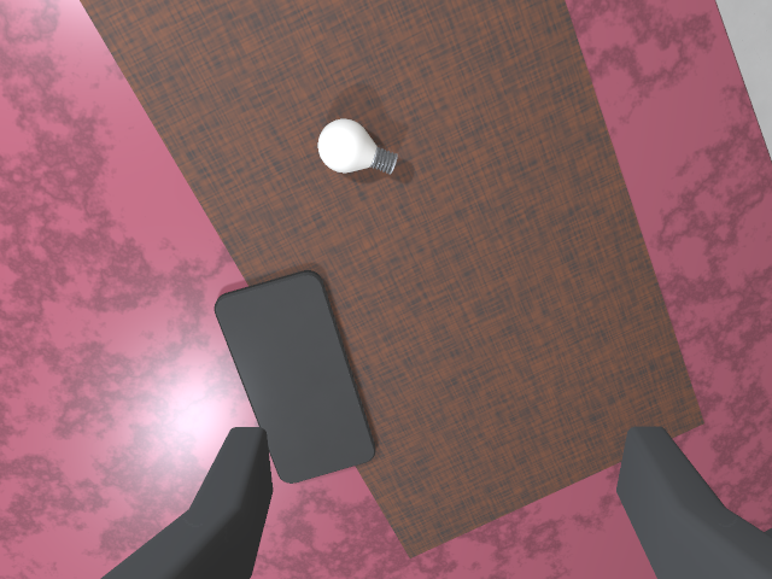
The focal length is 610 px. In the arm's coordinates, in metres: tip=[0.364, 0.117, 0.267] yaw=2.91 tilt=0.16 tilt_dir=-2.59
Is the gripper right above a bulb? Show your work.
Bulb: at (352, 148)
Where the gripper would land: (356, 196)
Offset right in the image ≈ -0.004 m
Offset up in the image ≈ 0.033 m
Image right, in the arm's axes = (cos(yaw), sin(yaw)) = (cos(2.91), sin(2.91)) = (-0.973, 0.230)
Image up, in the arm's axes = (-sin(yaw), cos(yaw)) = (-0.230, -0.973)
Move = offset right × image right + offset up × image up = -0.004 × (-0.973, 0.230) + 0.033 × (-0.230, -0.973) = (-0.004, -0.033) m
Goal = tip + move = (0.364, 0.117) + (-0.004, -0.033) = (0.360, 0.084) m
Length of the move = √((-0.004)² + (-0.033)²) = 0.033 m
Lined up (within 0.02 m)? 0.033 ≥ 0.02, so no
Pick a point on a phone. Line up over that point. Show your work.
Phone: at (297, 375)
Where the gripper would land: (356, 196)
Offset right in the image ≈ -0.045 m
Offset up in the image ≈ -0.123 m
Image right, in the arm's axes = (cos(yaw), sin(yaw)) = (cos(2.91), sin(2.91)) = (-0.973, 0.230)
Image up, in the arm's axes = (-sin(yaw), cos(yaw)) = (-0.230, -0.973)
Move = offset right × image right + offset up × image up = -0.045 × (-0.973, 0.230) + (-0.123) × (-0.230, -0.973) = (0.072, 0.109) m
Goal = tip + move = (0.364, 0.117) + (0.072, 0.109) = (0.436, 0.226) m
Length of the move = √(0.072² + 0.109²) = 0.131 m
Already lined up (within 0.02 m)? 0.131 ≥ 0.02, so no
